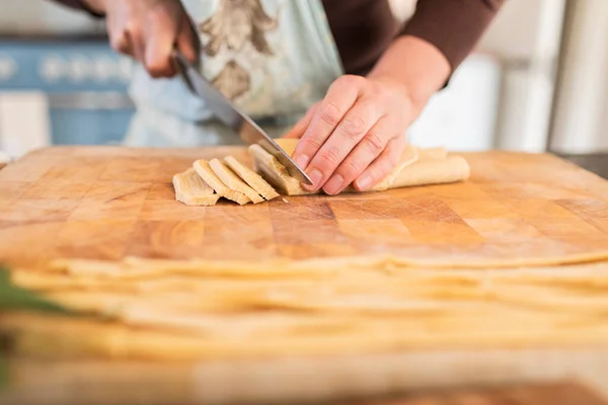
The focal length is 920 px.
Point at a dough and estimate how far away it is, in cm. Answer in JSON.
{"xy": [395, 179], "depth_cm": 98.6}
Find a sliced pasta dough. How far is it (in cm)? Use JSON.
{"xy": [219, 183], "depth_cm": 93.1}
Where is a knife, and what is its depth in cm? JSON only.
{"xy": [234, 116], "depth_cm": 105.1}
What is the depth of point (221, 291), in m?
0.728
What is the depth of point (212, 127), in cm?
118.4
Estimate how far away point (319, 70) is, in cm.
116.2
